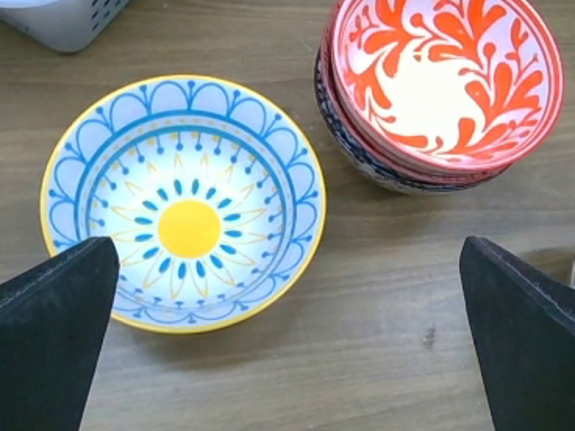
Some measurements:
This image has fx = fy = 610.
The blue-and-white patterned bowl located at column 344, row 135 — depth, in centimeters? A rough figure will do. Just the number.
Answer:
29
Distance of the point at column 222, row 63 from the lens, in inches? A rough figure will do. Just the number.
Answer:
15
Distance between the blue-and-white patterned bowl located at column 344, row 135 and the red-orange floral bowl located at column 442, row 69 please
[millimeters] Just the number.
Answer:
80
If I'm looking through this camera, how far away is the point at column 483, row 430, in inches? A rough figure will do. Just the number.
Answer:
12
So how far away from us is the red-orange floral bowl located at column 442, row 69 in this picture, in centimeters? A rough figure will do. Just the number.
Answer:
33
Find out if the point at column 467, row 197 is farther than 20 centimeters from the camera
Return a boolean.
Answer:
true
